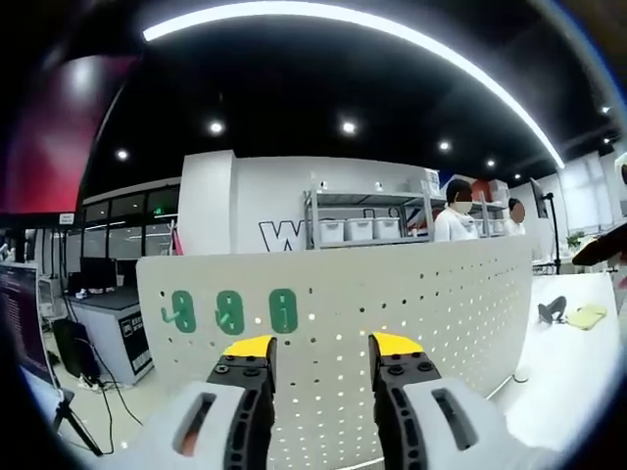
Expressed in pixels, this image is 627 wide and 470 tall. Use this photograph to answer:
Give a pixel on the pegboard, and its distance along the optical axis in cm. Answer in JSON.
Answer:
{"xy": [411, 294], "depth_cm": 21.1}

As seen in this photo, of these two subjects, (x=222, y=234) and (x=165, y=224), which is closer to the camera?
(x=222, y=234)

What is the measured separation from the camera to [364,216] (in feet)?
9.62

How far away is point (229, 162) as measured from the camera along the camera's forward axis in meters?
2.35

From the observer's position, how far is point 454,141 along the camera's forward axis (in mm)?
2739

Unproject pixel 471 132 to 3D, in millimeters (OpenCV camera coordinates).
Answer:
(2606, -1814, 2444)

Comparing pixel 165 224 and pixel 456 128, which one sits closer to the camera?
pixel 456 128

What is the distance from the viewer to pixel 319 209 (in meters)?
2.78

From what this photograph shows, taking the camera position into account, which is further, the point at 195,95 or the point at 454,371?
the point at 195,95

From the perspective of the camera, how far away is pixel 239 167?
2.66 metres

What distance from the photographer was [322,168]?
288.4cm

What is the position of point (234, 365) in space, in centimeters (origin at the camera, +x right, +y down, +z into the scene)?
(-3.7, 5.6, 7.4)

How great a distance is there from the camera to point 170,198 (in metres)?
2.82

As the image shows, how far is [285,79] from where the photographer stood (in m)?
1.81

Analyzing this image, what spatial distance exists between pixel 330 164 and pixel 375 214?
1.01 meters

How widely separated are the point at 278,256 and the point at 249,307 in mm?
57

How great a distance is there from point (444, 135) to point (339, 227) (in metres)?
2.48

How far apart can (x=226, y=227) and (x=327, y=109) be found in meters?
1.96
